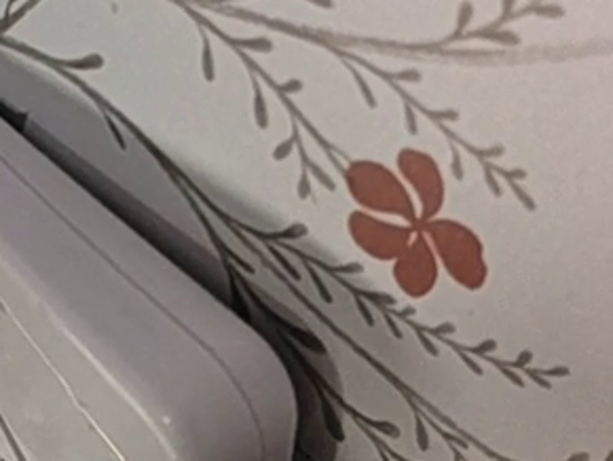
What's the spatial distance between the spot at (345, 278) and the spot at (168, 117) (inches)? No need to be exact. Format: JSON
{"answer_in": 1}

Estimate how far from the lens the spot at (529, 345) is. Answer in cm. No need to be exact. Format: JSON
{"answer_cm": 6}

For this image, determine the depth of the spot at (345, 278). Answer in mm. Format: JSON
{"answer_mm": 71}

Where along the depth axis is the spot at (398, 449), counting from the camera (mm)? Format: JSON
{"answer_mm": 77}

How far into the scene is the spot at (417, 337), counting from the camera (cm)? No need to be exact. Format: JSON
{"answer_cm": 7}

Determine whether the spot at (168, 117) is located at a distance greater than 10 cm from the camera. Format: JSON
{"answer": false}

